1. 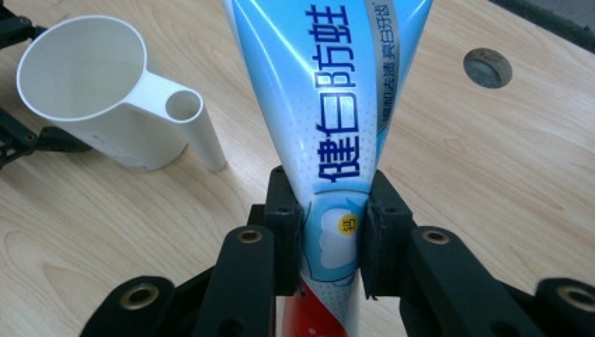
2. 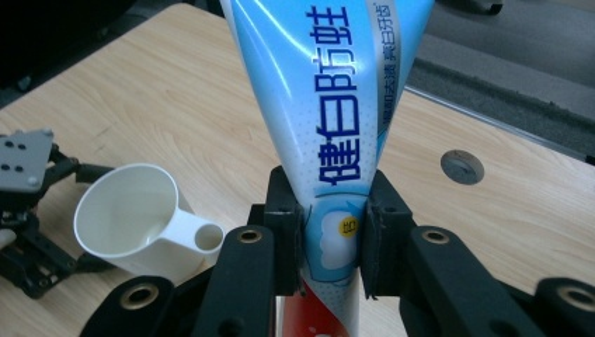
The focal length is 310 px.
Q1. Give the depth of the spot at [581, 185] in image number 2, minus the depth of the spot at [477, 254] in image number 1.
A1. 9.4 cm

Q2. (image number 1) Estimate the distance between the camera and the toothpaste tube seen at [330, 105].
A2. 7.6 cm

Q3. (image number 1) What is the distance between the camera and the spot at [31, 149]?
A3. 22.3 cm

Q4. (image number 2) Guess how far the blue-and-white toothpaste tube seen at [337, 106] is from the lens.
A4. 7.4 cm

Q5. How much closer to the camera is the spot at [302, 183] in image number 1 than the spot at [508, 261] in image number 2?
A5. 21.4 cm

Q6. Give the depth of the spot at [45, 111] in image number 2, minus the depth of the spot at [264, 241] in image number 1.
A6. 33.5 cm

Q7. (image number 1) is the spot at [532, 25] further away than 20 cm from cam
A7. Yes

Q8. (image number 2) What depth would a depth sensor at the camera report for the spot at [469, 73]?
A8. 129.4 cm

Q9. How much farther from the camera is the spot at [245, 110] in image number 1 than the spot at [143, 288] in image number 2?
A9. 22.3 cm

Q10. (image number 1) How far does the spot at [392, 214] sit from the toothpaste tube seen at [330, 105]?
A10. 3.1 cm

